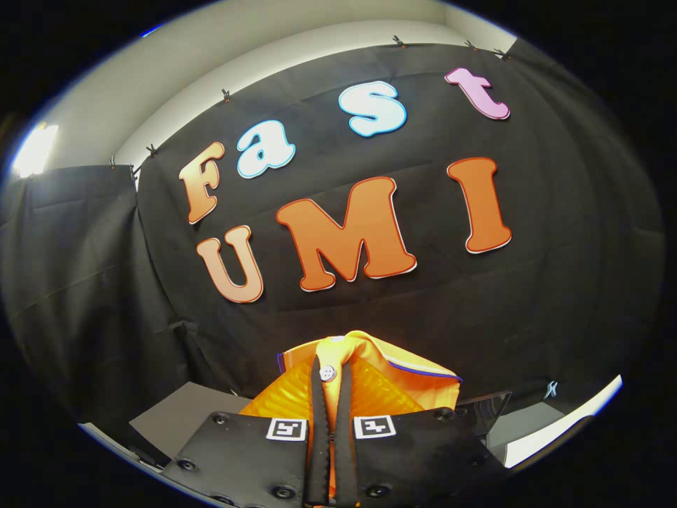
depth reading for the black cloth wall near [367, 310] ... 72 centimeters
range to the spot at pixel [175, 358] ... 81 centimeters
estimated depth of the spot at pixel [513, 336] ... 62 centimeters
